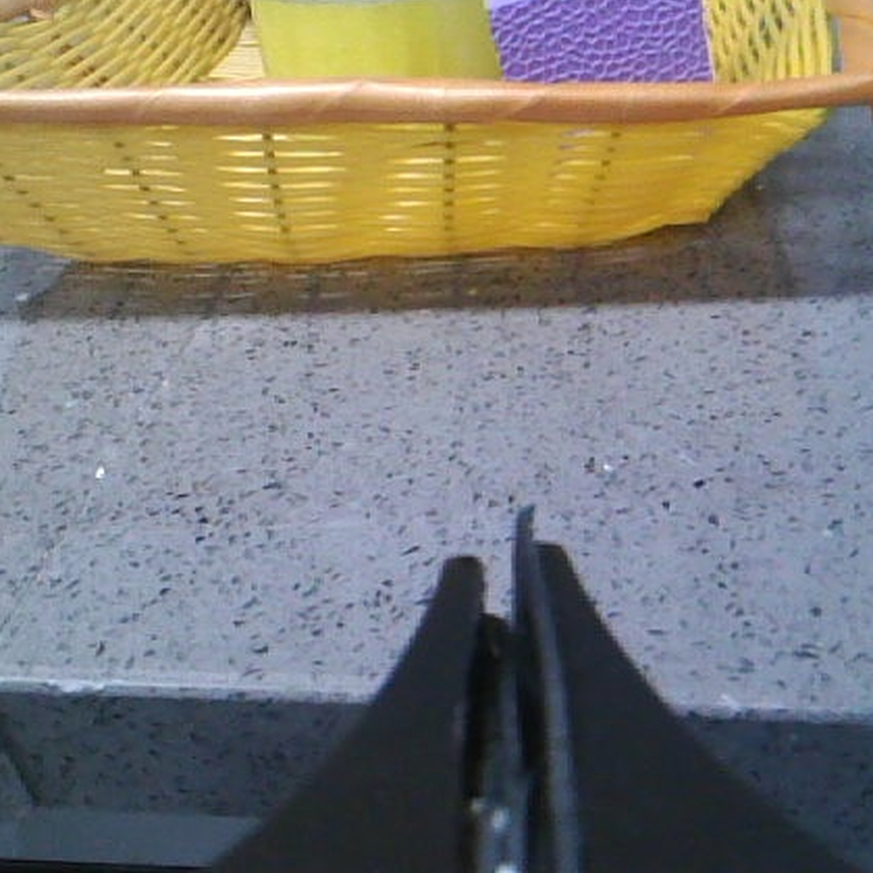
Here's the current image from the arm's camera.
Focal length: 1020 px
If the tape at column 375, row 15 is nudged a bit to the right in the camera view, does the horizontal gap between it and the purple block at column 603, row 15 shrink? yes
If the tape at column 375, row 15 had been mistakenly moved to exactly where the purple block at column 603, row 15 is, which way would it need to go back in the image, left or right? left
